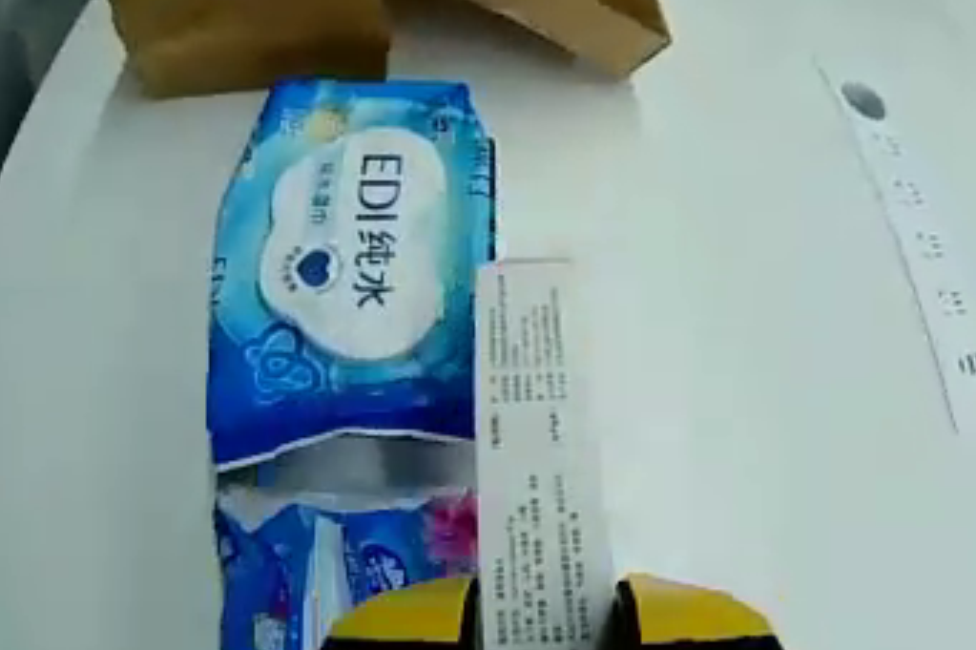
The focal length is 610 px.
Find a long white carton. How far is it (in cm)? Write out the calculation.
Location: (539, 471)
Opposite edges: (479, 502), (602, 497)
Apparent span = √((602 − 479)² + (502 − 497)²) = 123 px
True span ≈ 2.6 cm
Depth = focal length × true span / apparent span = 610 × 2.6 / 123 = 12.9 cm
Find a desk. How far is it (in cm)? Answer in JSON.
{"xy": [779, 327], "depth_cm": 29.4}
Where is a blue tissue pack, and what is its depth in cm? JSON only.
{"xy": [344, 284], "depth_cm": 22.2}
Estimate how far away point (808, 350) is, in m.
0.290
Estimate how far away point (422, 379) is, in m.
0.211
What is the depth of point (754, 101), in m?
0.366
